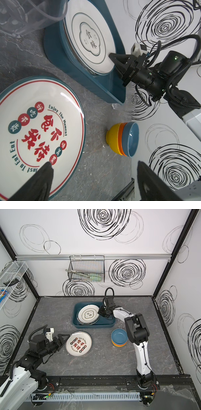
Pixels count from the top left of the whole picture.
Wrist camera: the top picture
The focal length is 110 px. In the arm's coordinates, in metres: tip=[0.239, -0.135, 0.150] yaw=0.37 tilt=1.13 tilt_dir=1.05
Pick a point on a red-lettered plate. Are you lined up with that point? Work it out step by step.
Red-lettered plate: pixel (29, 135)
Going straight down, the gripper lands at: (14, 147)
Error right in the picture ≈ 0.022 m
Error up in the picture ≈ 0.013 m
Picture right, in the arm's axes = (cos(yaw), sin(yaw)) = (cos(0.37), sin(0.37)) = (0.932, 0.362)
Picture up, in the arm's axes = (-sin(yaw), cos(yaw)) = (-0.362, 0.932)
Move = error right * picture right + error up * picture up = 0.022 * (0.932, 0.362) + 0.013 * (-0.362, 0.932) = (0.016, 0.020) m
New position = tip + move = (0.239, -0.135) + (0.016, 0.020) = (0.255, -0.115) m
Distance to move = sqrt(0.016^2 + 0.020^2) = 0.026 m
Lined up (within 0.02 m)? 0.026 >= 0.02, so no
